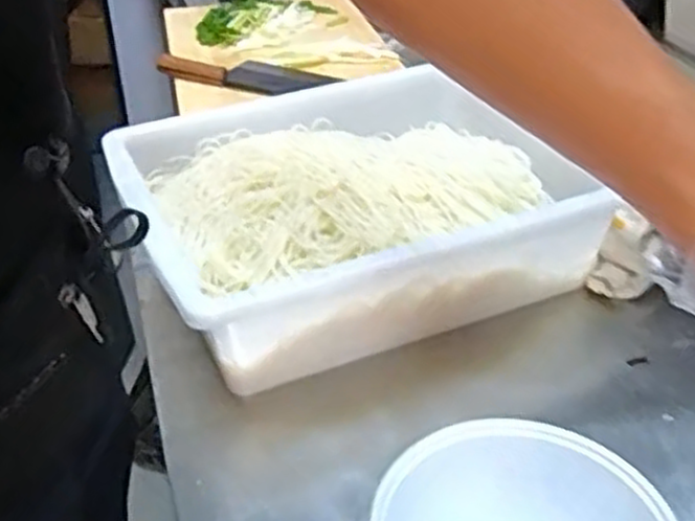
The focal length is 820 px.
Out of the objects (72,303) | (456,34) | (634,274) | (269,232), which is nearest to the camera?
(456,34)

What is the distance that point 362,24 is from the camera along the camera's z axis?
1424mm

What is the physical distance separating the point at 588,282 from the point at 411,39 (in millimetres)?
497

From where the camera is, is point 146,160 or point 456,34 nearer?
point 456,34

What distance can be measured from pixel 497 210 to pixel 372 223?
0.13 metres

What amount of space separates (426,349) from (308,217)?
16.1cm

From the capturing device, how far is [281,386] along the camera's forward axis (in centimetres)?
72.0

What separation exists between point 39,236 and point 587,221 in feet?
1.64

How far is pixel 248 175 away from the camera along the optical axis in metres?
0.77

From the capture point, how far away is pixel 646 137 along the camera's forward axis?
13.91 inches

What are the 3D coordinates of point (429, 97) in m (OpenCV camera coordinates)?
(0.097, -0.192, 0.974)

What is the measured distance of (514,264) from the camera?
2.464 feet

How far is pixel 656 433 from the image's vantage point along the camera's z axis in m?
0.67

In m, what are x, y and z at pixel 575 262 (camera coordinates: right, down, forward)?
(0.215, 0.002, 0.786)

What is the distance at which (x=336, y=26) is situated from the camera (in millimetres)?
1403

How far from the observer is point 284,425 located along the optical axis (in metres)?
0.69

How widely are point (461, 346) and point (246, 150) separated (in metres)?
0.28

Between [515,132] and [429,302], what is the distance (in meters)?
0.29

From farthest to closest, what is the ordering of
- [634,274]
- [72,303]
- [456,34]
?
[634,274], [72,303], [456,34]

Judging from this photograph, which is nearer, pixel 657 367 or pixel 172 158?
pixel 657 367

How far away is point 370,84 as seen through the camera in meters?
0.96

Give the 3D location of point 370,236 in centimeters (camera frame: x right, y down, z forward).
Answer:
(2.0, -2.1, 72.9)

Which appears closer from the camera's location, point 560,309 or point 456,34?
point 456,34
